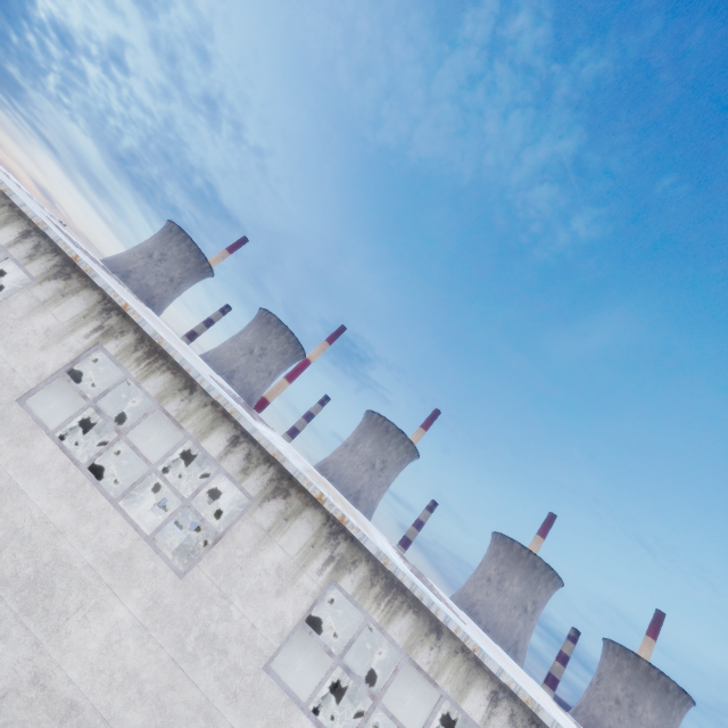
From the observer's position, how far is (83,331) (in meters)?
9.09

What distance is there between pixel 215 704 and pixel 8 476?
6379 millimetres

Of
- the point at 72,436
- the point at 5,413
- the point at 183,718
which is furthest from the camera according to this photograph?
the point at 72,436

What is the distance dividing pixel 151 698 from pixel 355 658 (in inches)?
701

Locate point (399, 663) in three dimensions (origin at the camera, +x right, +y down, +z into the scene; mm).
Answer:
(768, 6427, 7805)

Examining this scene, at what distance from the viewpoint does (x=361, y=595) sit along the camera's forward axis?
8.07 m

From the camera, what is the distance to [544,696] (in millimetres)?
11344

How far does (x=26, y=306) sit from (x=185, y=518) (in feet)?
91.3

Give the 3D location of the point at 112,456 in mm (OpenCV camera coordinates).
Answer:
(-15693, 5774, 22672)

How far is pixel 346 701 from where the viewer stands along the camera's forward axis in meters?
20.3

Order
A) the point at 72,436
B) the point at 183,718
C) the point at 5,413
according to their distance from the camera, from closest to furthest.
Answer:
the point at 183,718 → the point at 5,413 → the point at 72,436

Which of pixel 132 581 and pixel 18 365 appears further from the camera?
pixel 18 365

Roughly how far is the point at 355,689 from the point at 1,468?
21.9 meters

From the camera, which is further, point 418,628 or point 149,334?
point 149,334

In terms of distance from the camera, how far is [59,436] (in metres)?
18.5

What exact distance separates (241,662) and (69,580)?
3845 millimetres

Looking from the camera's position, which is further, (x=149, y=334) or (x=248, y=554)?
(x=149, y=334)

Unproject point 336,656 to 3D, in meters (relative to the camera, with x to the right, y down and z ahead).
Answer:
(-0.59, 6.17, 7.67)

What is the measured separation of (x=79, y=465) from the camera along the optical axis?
8125 millimetres

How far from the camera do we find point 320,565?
815 cm

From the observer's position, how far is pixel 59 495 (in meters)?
7.82

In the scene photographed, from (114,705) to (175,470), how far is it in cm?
1768

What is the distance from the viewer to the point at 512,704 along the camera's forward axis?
7.82 m
